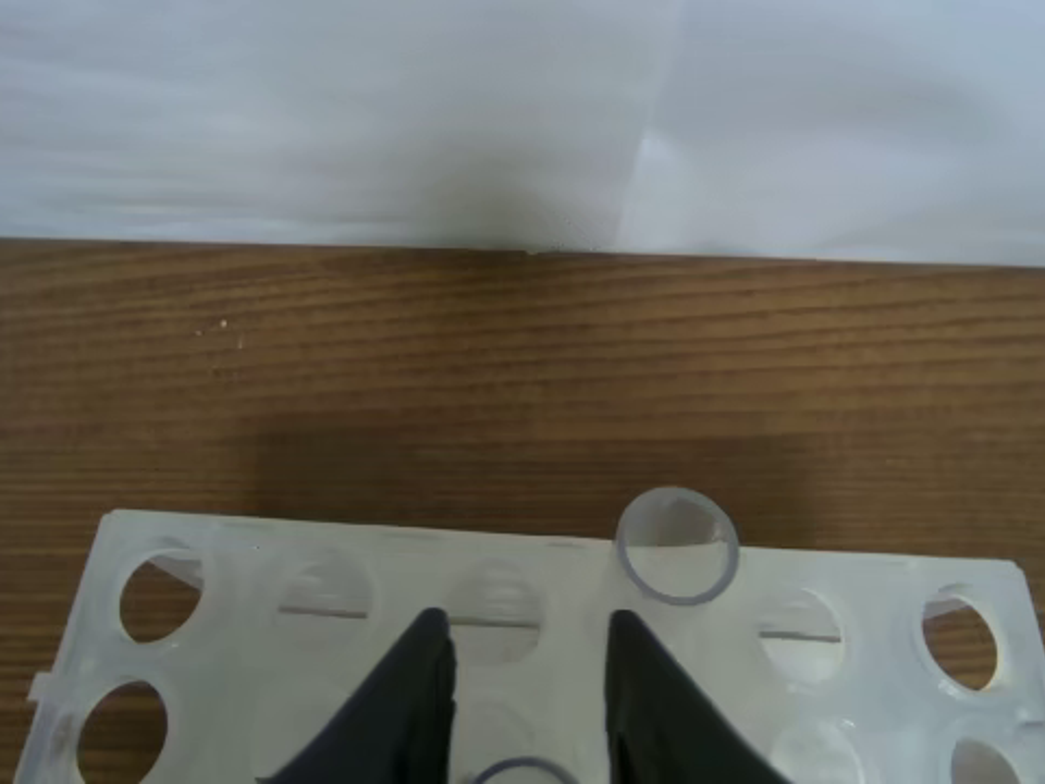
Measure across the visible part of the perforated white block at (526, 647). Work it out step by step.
Real size ≈ 18.3 cm
Opposite edges: (62, 647), (1041, 647)
Size in pixels = 1041 − 62 = 979 px
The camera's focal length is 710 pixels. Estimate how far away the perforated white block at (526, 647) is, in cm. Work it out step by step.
Distance from the camera = focal length × real size / size in pixels = 710 × 18.3 / 979 = 13.3 cm
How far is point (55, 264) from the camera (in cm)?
27.4
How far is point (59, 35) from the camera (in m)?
0.201
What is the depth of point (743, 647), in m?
0.131
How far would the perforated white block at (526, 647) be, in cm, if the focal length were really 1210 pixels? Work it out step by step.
Distance from the camera = focal length × real size / size in pixels = 1210 × 18.3 / 979 = 22.6 cm
